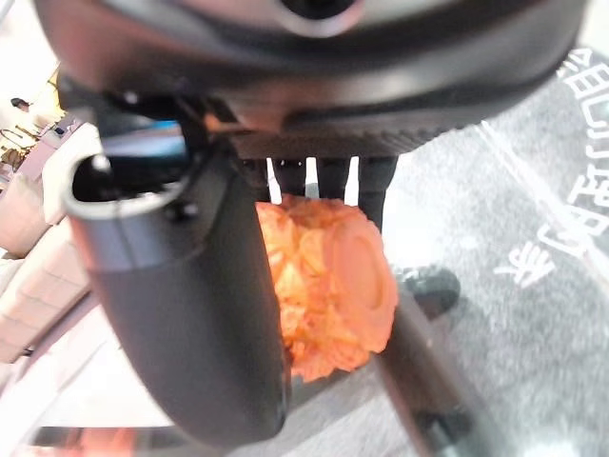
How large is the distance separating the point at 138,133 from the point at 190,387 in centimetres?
4.7

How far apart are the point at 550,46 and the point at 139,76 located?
6.2cm

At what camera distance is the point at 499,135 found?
17.0 centimetres

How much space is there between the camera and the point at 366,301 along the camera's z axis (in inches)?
4.28

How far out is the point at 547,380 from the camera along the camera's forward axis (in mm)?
107

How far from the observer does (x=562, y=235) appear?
0.124 meters

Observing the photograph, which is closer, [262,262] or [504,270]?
[262,262]

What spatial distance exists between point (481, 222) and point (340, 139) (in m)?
0.116

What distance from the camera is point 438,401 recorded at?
0.417 ft

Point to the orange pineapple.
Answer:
[328, 287]

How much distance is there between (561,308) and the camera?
0.113m

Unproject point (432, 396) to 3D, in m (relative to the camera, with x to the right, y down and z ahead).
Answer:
(0.058, 0.072, 0.129)

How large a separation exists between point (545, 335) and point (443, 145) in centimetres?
12.9

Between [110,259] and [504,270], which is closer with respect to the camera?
[110,259]

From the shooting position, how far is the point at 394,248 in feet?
0.577

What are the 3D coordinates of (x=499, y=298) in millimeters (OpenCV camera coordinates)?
(88, 28, 129)

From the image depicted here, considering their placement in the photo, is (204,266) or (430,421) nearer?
(204,266)

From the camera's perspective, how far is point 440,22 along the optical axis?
0.128ft
